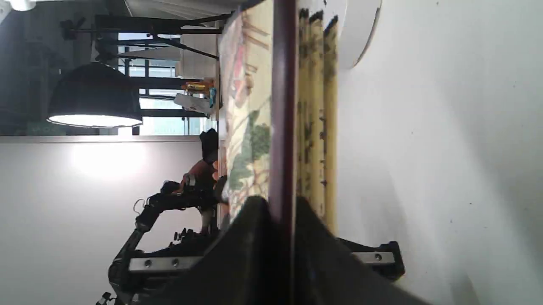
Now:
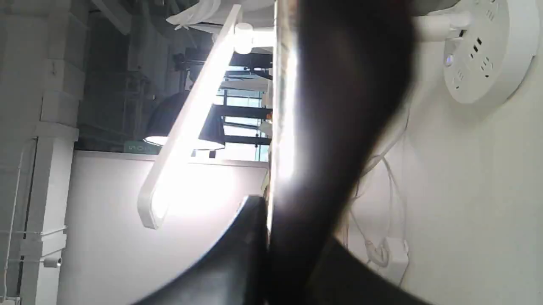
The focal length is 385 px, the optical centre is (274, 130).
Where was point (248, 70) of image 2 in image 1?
[152, 38]
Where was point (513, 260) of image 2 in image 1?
[367, 240]
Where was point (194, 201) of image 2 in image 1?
[114, 182]
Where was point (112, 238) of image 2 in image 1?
[24, 229]
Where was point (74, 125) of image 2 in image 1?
out of view
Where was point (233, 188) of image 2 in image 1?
[157, 164]
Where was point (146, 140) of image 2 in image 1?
[50, 119]
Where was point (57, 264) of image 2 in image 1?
out of view
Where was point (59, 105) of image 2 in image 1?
out of view
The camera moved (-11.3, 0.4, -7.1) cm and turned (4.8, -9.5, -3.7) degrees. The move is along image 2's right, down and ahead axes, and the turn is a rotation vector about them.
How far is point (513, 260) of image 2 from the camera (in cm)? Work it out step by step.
Match in image 1: (367, 240)
Lens distortion: small
Without the rotation = (367, 240) rotated by (-4.8, 9.5, 3.7) degrees = (433, 292)
Parallax in x = 433 - 513 = -80 px
Pixels from centre = 433 - 274 = 159 px
Depth = (focal length · move right - pixels from centre · move ahead) / parallax = (385 · (-11.3) - 159 · (-7.1)) / (-80) = (-4350.5 - (-1128.9)) / (-80) = -3221.6 / (-80) = 40.3 cm
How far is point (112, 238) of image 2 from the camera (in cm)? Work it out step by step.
Match in image 1: (24, 229)
Lens distortion: small
Without the rotation = (24, 229) rotated by (-4.8, 9.5, 3.7) degrees = (96, 240)
Parallax in x = 96 - 112 = -16 px
Pixels from centre = 96 - 274 = -178 px
Depth = (focal length · move right - pixels from centre · move ahead) / parallax = (385 · (-11.3) - (-178) · (-7.1)) / (-16) = (-4350.5 - 1263.8) / (-16) = -5614.3 / (-16) = 350.9 cm
